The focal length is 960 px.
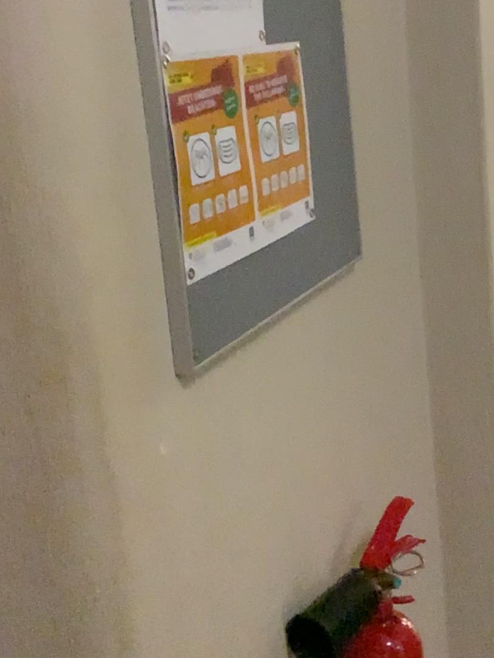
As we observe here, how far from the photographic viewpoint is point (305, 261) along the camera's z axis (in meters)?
1.12

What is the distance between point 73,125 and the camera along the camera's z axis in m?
0.76

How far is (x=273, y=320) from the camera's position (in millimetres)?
1097

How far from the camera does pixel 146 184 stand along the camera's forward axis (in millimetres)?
846

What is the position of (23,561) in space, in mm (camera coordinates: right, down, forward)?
(-189, 194, 849)

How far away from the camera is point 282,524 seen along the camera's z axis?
1151 millimetres

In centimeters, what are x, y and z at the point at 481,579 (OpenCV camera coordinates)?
(40, 42, 166)

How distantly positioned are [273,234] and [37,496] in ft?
1.26

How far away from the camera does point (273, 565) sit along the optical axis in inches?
44.7

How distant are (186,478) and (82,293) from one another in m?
0.25

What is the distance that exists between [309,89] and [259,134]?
149mm

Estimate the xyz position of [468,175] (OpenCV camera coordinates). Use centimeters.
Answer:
(34, -24, 147)

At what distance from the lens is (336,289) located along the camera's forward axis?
4.17ft

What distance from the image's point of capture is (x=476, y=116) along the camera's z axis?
1.46 metres

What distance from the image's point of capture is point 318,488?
48.9 inches
